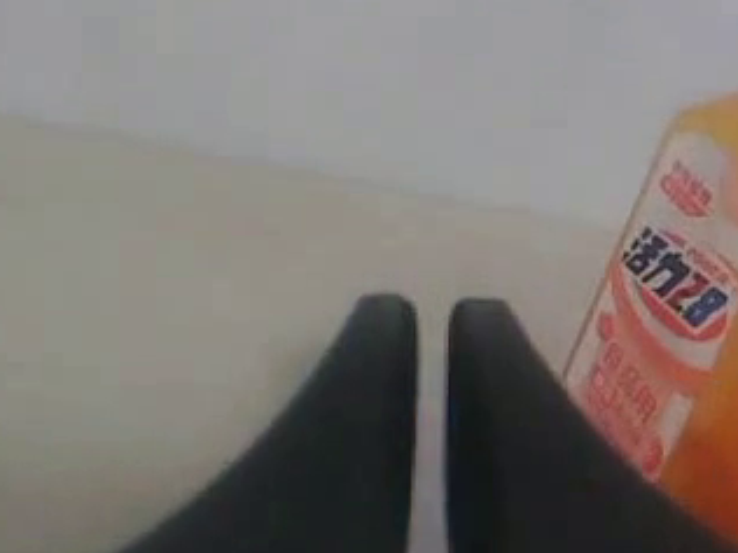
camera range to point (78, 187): 682 millimeters
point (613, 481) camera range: 84 millimeters
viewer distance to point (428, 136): 752 millimeters
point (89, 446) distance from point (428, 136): 342 millimeters
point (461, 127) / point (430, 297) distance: 148 millimeters
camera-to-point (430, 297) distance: 651 millimeters
